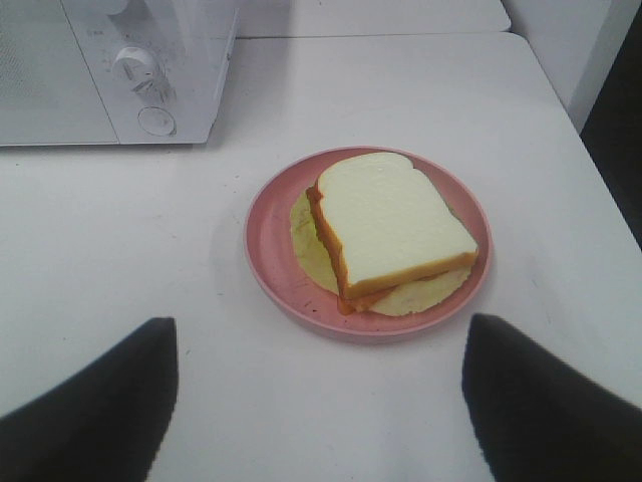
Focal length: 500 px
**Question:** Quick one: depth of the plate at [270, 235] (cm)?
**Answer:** Depth: 45.7 centimetres.

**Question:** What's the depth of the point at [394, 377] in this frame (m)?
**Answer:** Approximately 0.373 metres.

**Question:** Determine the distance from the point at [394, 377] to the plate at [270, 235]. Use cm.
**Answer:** Straight line: 16.6 centimetres.

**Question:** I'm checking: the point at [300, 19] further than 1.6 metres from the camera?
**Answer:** Nope

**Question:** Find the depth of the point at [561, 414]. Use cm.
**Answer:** Looks like 8.0 centimetres.

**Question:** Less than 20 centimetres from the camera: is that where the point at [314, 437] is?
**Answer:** Nope

